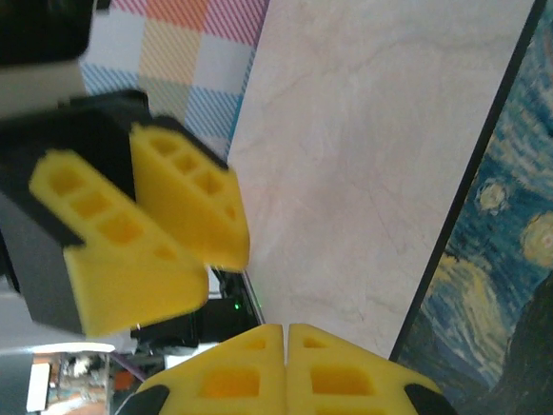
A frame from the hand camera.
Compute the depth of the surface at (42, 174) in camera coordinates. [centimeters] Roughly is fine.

11

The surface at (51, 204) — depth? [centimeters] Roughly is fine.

10

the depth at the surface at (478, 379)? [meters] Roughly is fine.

0.12

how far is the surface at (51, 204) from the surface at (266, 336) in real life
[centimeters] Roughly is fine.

7

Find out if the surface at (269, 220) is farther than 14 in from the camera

yes

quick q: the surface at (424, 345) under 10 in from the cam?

yes

